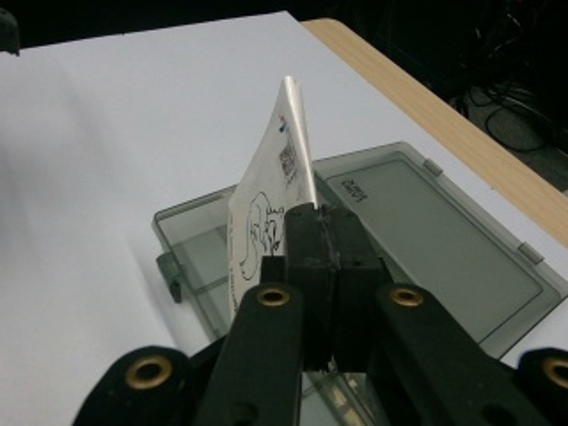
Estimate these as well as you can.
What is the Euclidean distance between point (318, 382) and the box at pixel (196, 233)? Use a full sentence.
The real-world distance between point (318, 382) and the box at pixel (196, 233) is approximately 14.5 centimeters.
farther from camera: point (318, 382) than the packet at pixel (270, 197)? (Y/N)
Y
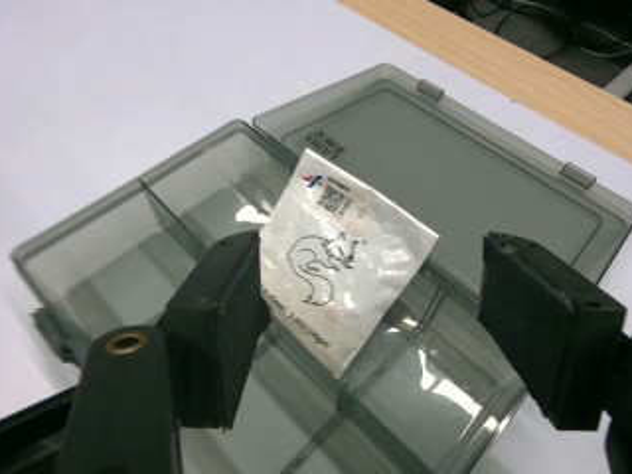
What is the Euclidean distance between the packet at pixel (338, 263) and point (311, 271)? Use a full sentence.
The real-world distance between the packet at pixel (338, 263) and point (311, 271) is approximately 1.4 centimeters.
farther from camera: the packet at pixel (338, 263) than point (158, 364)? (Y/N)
Y
